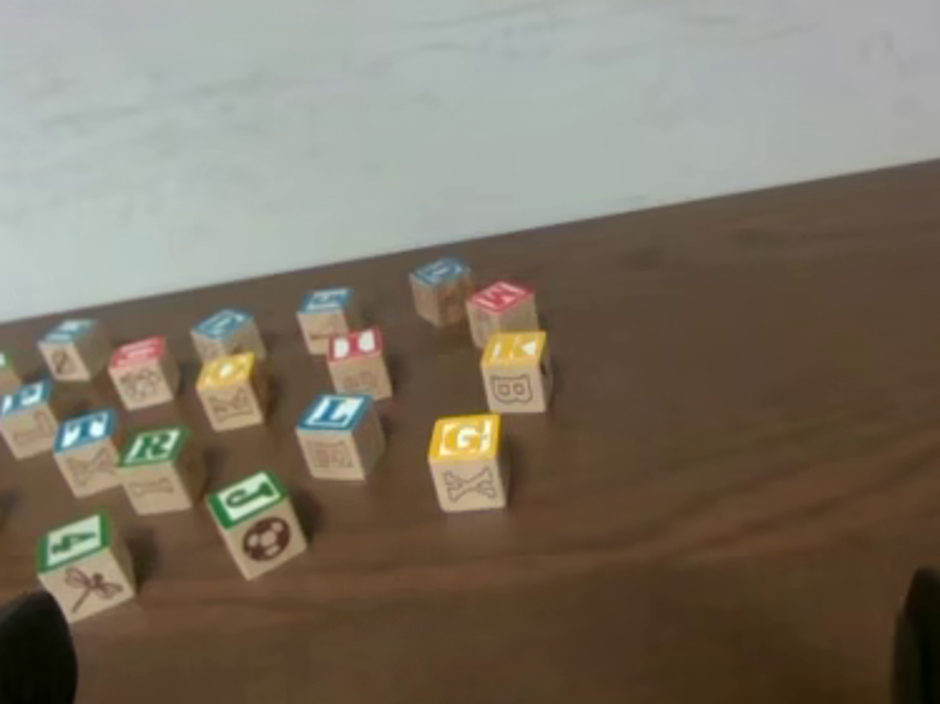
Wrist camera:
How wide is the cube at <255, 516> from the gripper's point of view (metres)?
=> Roughly 0.029 metres.
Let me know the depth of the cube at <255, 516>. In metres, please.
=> Roughly 0.341 metres.
